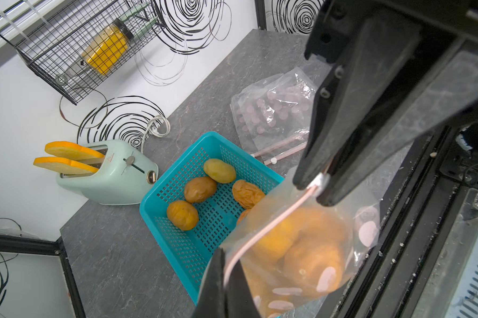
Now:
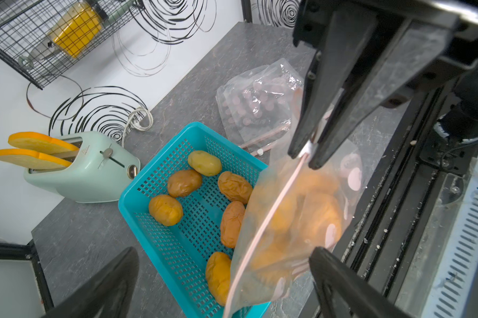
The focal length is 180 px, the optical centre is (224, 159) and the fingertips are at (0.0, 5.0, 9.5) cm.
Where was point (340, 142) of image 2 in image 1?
[361, 179]
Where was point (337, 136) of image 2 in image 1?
[357, 171]
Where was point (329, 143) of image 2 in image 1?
[347, 179]
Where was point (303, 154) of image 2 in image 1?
[312, 186]
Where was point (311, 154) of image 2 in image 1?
[322, 187]
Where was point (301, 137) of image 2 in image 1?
[312, 166]
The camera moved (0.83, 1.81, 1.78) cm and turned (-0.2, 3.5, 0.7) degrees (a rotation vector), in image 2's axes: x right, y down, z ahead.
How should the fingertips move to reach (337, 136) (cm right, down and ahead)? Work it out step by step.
Same point in image 1: (357, 171)
Lens distortion: small
Corrected for the turn = (357, 171) rotated by (0.2, -3.5, -0.7) degrees = (341, 168)
Parallax in y = 168 - 136 = 32 px
Pixels from centre = 168 - 159 = 9 px
Depth = (focal length * move down - pixels from centre * move ahead) / parallax = (180 * 1.81 - 9 * 1.78) / 32 = (325.8 - 16.02) / 32 = 309.78 / 32 = 9.7 cm
Right of the camera = (x - centre x) * depth / focal length = (337 - 224) * 9.7 / 180 = 6.1 cm
Down from the camera = (y - centre y) * depth / focal length = (136 - 159) * 9.7 / 180 = -1.2 cm
Offset = (right, down, depth) - fingertips = (6.1, -1.2, 9.7) - (0.0, 5.0, 9.5) = (6.1, -6.2, 0.2) cm
Between the fingers? no
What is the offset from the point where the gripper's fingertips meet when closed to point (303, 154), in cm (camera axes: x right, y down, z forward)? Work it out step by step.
Same point in image 1: (312, 186)
Lens distortion: small, but non-square pixels can throw off triangulation
Depth by eye ≈ 11.8 cm
Right of the camera = (x - centre x) * depth / focal length = (303 - 224) * 11.8 / 180 = 5.2 cm
Down from the camera = (y - centre y) * depth / focal length = (154 - 159) * 11.8 / 180 = -0.3 cm
Offset = (right, down, depth) - fingertips = (5.2, -0.3, 11.8) - (0.0, 5.0, 9.5) = (5.2, -5.3, 2.3) cm
Between the fingers? no
